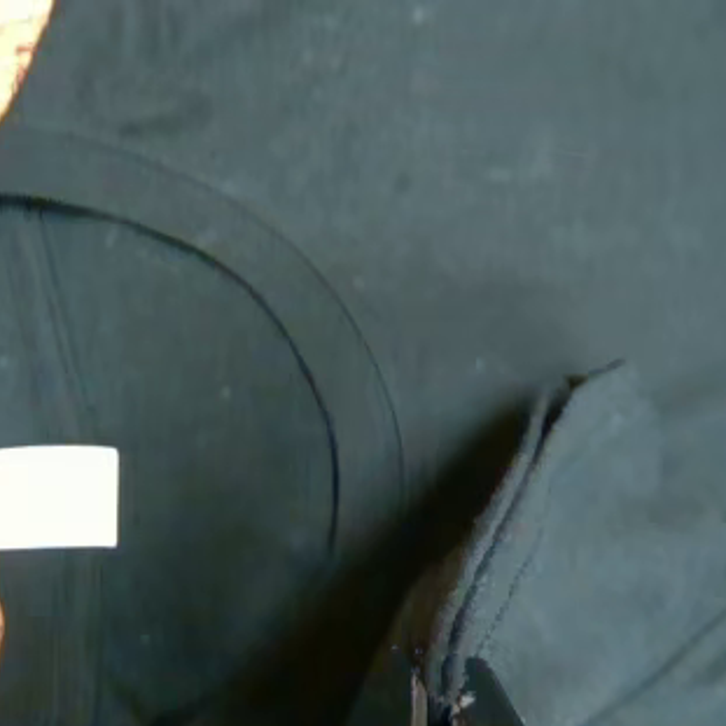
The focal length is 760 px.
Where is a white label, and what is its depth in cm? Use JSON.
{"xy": [47, 482], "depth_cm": 21.2}
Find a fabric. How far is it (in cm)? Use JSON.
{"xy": [327, 218], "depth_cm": 23.5}
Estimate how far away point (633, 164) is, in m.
0.252
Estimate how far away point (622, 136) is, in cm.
25.2
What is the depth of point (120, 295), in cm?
22.0
